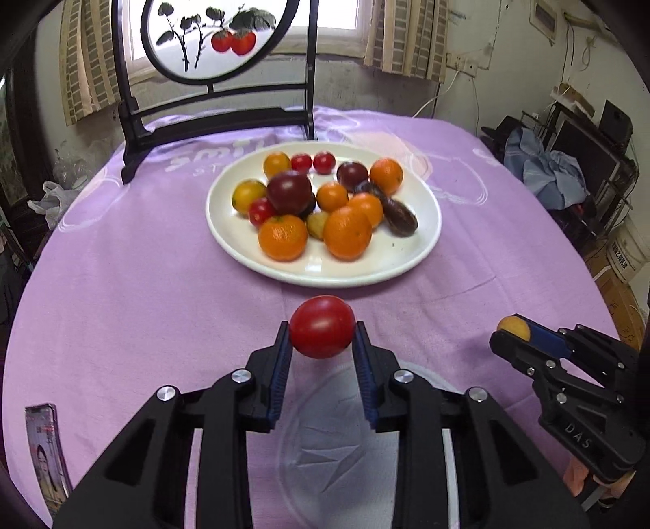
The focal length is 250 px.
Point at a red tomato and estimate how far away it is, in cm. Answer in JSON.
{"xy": [322, 326], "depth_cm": 10.6}
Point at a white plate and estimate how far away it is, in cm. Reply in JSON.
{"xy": [244, 244], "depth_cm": 23.3}
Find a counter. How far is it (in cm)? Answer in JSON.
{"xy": [142, 293], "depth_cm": 19.8}
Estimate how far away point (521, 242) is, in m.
0.273
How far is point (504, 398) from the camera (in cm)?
15.3
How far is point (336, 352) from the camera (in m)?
0.113
